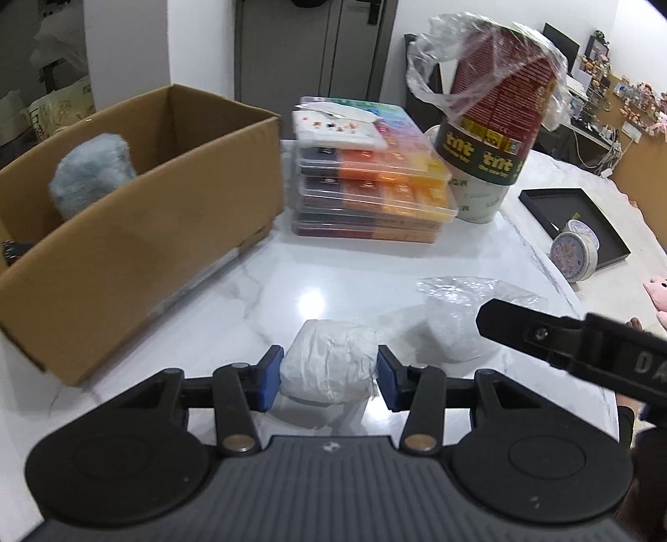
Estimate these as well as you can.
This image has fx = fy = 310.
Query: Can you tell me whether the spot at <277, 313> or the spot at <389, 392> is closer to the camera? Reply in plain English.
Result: The spot at <389, 392> is in front.
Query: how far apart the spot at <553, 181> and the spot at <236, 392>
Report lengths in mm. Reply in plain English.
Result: Best guess: 1417 mm.
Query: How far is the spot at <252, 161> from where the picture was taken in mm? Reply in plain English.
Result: Estimated at 174 mm.
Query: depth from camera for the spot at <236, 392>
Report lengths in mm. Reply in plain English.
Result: It's about 83 mm away.
